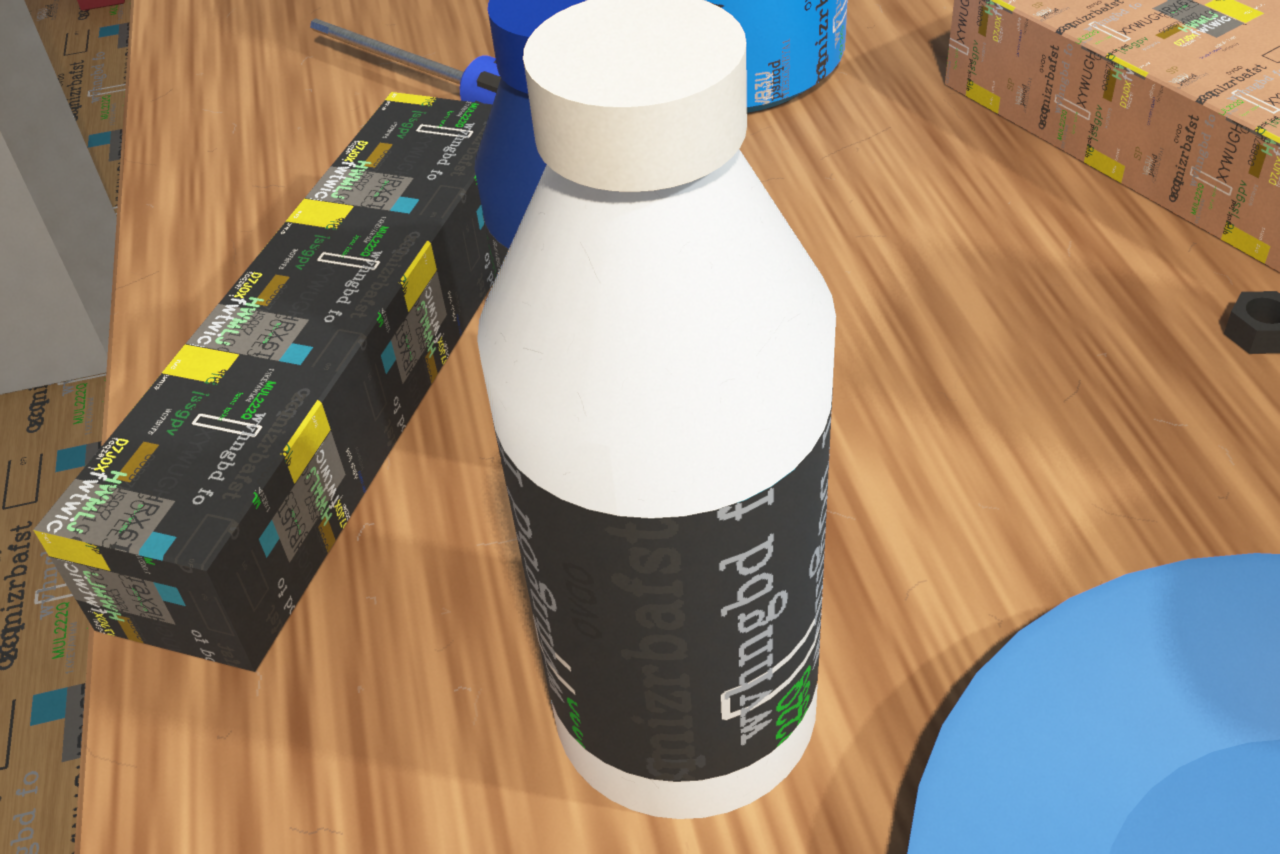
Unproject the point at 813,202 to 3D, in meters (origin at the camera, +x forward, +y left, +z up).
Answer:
(0.415, -0.054, 0.070)

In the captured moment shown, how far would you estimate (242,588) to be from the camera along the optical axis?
0.957 feet

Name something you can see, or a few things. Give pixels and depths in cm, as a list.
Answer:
- bottle (663, 414): 19.2 cm
- nut (1256, 322): 35.1 cm

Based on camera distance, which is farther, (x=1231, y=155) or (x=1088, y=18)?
(x=1088, y=18)

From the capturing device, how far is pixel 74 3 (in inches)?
99.18

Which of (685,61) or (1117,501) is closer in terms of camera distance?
(685,61)

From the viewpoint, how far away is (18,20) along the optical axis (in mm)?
1670

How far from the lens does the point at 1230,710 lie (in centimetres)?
27.3

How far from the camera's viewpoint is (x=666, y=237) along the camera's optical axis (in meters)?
0.183

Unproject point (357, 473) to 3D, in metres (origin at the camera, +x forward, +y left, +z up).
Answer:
(0.334, 0.071, -0.012)

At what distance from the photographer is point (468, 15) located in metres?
0.515

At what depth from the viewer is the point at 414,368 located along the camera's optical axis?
35.5 cm

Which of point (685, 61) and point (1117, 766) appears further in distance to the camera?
point (1117, 766)

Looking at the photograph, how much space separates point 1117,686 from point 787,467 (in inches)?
4.30

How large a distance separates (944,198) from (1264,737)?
7.78 inches

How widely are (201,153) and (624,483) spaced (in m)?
0.316

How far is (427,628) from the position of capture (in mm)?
310

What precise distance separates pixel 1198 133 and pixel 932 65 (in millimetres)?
114
